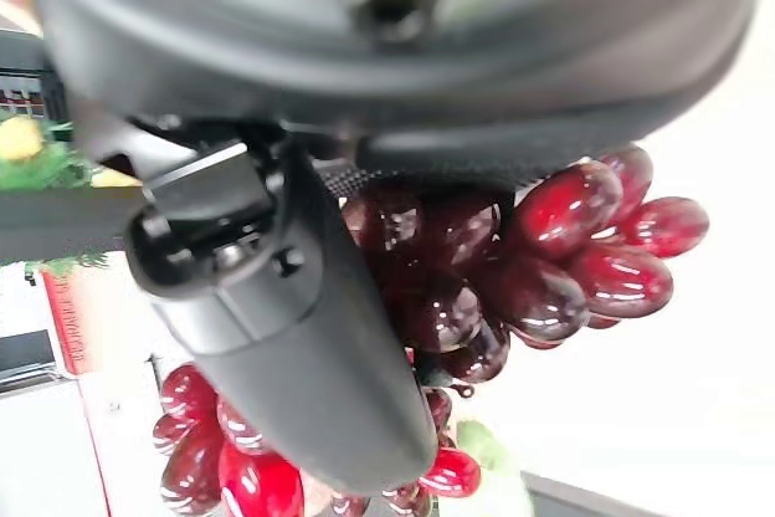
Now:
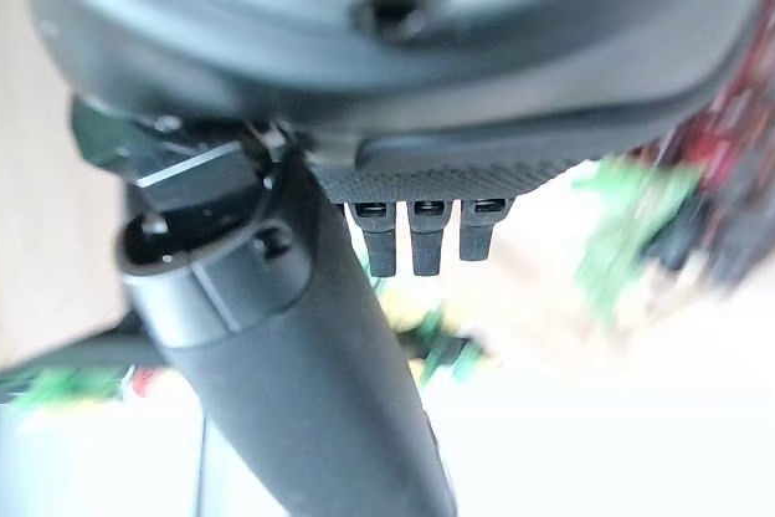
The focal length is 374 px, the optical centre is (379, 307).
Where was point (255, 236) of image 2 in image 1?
moved
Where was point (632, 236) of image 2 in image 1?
hidden
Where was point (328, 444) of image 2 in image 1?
moved
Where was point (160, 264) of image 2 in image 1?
on the gripper
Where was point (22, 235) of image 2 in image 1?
out of view
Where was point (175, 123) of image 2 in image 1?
on the gripper
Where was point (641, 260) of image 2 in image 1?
hidden
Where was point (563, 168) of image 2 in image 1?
moved
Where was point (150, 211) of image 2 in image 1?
on the gripper
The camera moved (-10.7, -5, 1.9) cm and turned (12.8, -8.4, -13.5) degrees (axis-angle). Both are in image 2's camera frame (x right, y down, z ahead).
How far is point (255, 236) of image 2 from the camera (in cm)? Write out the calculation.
In image 1: it moved, so can't triangulate
Estimated depth: about 5.4 cm
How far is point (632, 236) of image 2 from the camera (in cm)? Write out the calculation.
In image 1: hidden, so can't triangulate
Estimated depth: about 28.6 cm
